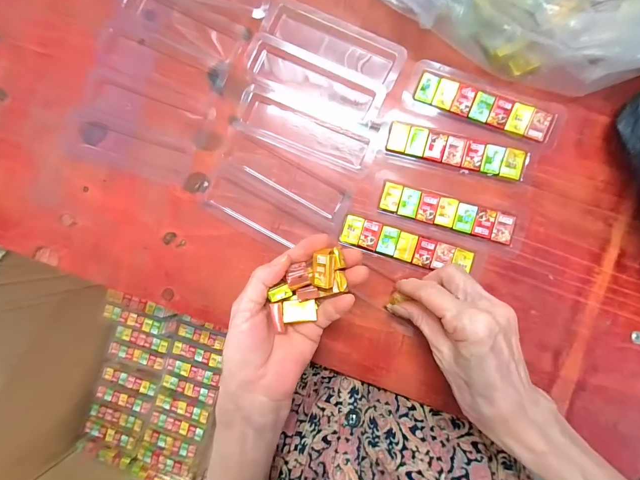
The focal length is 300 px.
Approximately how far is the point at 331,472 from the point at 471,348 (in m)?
0.164

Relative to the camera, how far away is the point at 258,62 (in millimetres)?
297

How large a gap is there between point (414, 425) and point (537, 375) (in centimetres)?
11.9

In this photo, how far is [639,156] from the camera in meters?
0.240

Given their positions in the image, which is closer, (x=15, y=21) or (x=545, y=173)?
(x=545, y=173)

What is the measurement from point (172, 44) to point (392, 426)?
438 mm

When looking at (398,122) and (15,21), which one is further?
(15,21)

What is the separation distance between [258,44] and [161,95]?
0.112m

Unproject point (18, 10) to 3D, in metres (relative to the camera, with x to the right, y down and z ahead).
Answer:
(-0.330, -0.251, 0.332)

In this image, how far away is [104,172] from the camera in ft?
1.045

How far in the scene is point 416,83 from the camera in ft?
0.916

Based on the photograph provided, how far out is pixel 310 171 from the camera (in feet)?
0.974

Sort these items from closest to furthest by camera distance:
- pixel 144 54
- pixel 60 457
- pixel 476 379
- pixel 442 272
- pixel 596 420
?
pixel 476 379
pixel 442 272
pixel 596 420
pixel 144 54
pixel 60 457

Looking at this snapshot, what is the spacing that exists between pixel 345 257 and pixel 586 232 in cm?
22.4

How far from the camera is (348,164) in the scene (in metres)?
0.290

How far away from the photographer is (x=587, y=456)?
211 mm

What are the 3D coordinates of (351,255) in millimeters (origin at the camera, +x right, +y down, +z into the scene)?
(25, 12, 238)

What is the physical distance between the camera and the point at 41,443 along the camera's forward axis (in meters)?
0.581

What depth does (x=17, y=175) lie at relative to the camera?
1.064 ft

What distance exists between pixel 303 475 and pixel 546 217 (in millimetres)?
322

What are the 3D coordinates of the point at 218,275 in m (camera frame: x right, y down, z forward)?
(-0.101, 0.035, 0.302)

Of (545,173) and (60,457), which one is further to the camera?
(60,457)

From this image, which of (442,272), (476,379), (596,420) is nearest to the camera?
(476,379)
